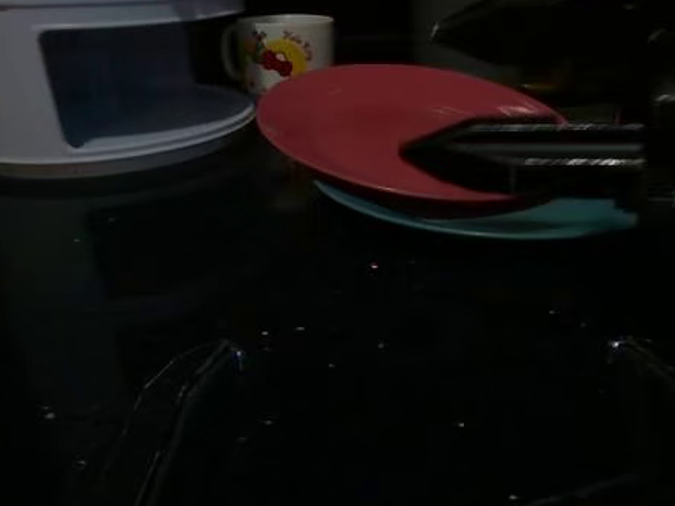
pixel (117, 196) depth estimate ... 0.41 meters
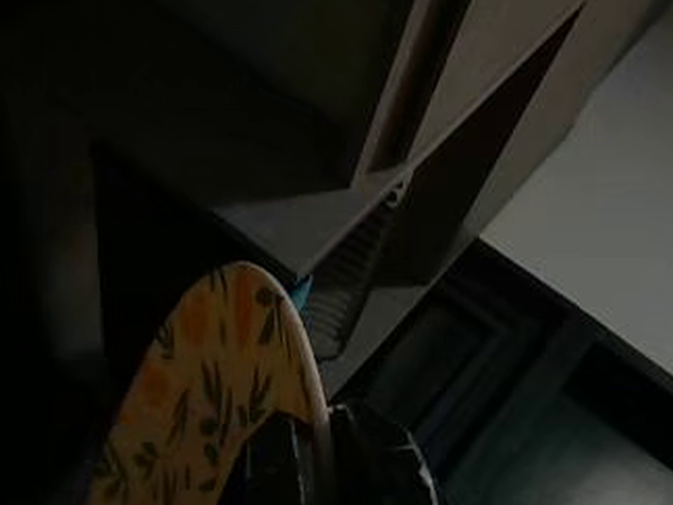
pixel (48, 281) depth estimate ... 0.88 meters
